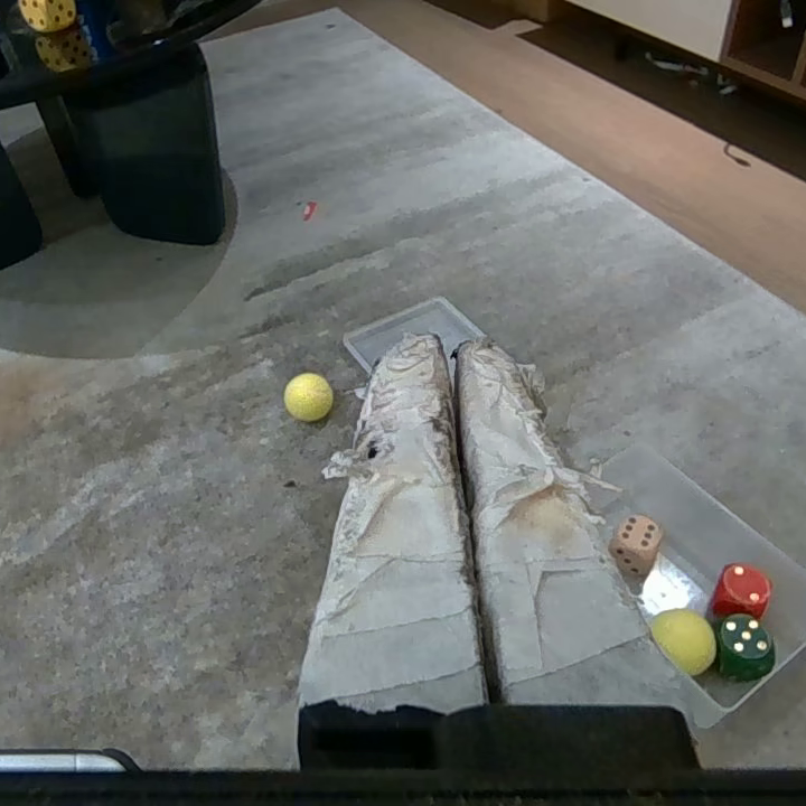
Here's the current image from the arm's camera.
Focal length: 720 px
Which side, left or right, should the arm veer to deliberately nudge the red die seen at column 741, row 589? Right
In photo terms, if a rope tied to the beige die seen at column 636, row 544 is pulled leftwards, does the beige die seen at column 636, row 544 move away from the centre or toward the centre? Toward the centre
